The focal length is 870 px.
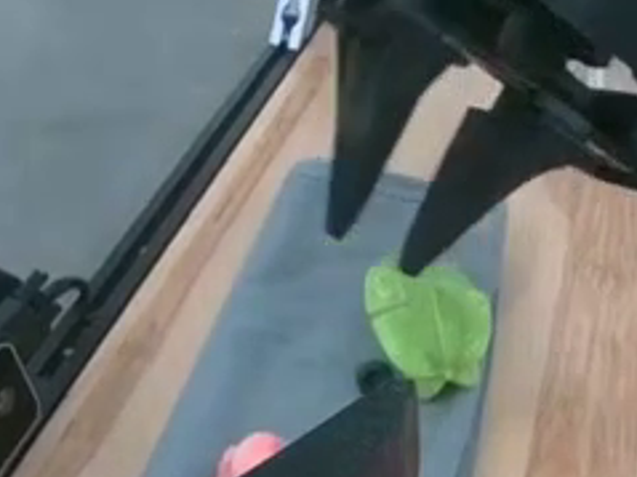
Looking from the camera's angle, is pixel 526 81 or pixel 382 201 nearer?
pixel 526 81

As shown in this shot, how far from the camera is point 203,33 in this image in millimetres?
2206

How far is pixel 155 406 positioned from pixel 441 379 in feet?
0.38

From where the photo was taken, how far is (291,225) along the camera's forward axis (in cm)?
44.0

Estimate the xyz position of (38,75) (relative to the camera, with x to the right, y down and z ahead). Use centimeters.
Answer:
(-57.7, -34.8, 205.8)

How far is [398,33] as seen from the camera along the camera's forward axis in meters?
0.28

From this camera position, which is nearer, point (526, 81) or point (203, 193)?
point (526, 81)

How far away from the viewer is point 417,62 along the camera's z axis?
283 millimetres

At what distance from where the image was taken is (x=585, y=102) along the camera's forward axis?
0.31 metres

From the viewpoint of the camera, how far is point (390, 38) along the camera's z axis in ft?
0.92

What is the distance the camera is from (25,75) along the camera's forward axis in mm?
2056

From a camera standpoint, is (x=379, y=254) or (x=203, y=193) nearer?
(x=379, y=254)

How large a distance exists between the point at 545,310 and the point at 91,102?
5.602 feet

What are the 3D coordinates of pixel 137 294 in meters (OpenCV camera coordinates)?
(-0.077, 0.025, 0.415)

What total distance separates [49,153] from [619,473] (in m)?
1.67

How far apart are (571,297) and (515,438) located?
9.1 cm

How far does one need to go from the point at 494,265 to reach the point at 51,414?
0.20 meters

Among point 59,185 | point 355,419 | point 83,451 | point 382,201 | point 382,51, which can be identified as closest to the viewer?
point 355,419

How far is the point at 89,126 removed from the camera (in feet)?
6.30

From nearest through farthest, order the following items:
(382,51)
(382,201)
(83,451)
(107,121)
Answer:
1. (382,51)
2. (83,451)
3. (382,201)
4. (107,121)

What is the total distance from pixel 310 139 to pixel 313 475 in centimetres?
43.1

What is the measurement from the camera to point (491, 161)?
0.32 m

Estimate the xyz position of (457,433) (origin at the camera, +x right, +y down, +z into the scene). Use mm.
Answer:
(56, 79, 346)
